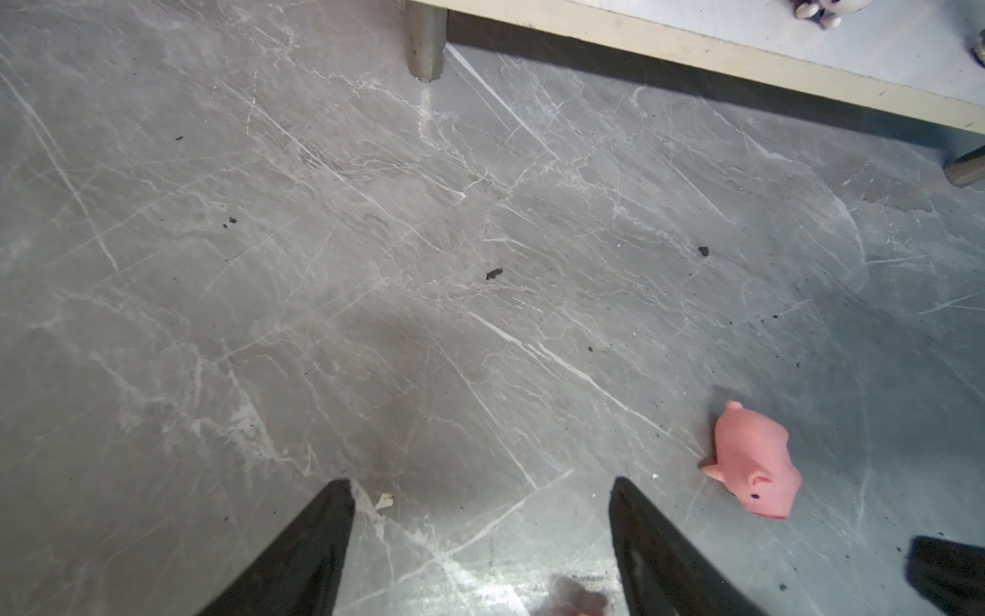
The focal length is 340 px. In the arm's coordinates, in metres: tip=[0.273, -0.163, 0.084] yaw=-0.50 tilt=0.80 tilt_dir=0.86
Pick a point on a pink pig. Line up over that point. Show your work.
Pink pig: pixel (754, 469)
Where the gripper would land: (444, 468)
Error right in the picture: about 0.143 m
Error up in the picture: about -0.002 m
Picture right, in the arm's axes = (cos(yaw), sin(yaw)) = (cos(-0.50), sin(-0.50)) = (0.878, -0.479)
Picture up, in the arm's axes = (-sin(yaw), cos(yaw)) = (0.479, 0.878)
Move = error right * picture right + error up * picture up = 0.143 * (0.878, -0.479) + (-0.002) * (0.479, 0.878) = (0.125, -0.070) m
New position = tip + move = (0.273, -0.163) + (0.125, -0.070) = (0.398, -0.233) m
Length of the move = sqrt(0.125^2 + (-0.070)^2) = 0.143 m
Lined up before moving (within 0.02 m)? 0.143 >= 0.02, so no
